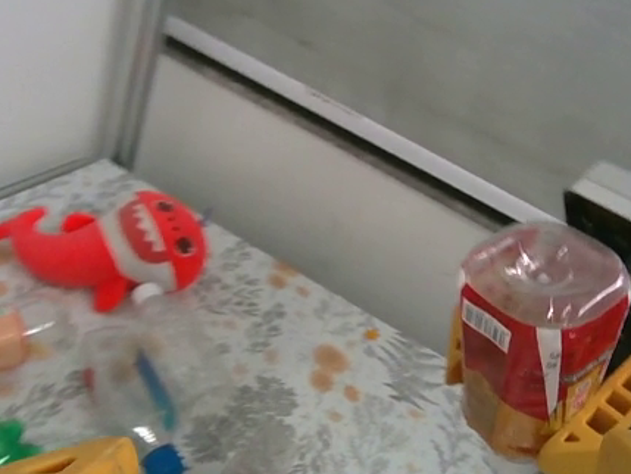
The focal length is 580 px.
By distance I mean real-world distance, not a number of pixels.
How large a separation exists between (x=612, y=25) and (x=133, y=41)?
64.3cm

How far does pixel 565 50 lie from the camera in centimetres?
68.9

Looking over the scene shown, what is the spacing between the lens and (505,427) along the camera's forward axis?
0.248 meters

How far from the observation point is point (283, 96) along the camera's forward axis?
87.9 centimetres

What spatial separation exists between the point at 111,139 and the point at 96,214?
0.661 feet

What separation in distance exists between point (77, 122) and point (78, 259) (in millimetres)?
332

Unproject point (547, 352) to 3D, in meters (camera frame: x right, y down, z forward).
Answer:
(0.088, 0.043, 0.211)

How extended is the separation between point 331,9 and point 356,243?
35.1cm

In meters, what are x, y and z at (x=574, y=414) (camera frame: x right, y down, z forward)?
(0.111, 0.076, 0.239)

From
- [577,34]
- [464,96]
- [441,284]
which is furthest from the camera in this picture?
[441,284]

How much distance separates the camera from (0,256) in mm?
663

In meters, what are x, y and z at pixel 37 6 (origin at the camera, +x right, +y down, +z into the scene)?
(-0.331, -0.275, 0.715)

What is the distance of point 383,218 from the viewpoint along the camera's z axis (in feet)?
2.932

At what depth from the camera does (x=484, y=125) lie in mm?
763

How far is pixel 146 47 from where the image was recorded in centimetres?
85.3

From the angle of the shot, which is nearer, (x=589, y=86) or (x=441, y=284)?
(x=589, y=86)

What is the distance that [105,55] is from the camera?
0.868 m

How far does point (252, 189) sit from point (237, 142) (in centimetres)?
8.0

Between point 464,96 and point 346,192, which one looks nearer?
point 464,96

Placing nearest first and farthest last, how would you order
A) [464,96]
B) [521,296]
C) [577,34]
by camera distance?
[521,296]
[577,34]
[464,96]

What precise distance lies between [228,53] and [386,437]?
581 millimetres

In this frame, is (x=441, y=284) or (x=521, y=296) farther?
(x=441, y=284)

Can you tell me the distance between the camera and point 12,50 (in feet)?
2.343
